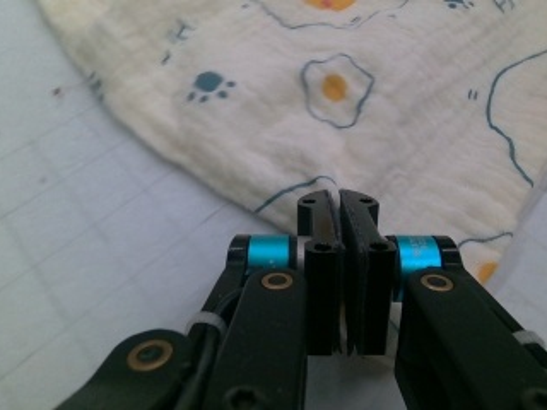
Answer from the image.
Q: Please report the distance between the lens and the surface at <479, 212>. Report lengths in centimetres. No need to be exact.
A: 12 cm
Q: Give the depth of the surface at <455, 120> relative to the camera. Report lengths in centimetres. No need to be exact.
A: 14 cm
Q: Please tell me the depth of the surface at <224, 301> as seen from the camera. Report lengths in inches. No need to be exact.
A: 3 in
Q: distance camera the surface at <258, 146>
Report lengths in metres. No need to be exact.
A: 0.14 m
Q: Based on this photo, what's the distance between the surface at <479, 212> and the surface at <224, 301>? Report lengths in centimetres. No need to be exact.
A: 9 cm
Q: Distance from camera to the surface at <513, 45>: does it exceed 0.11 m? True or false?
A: true
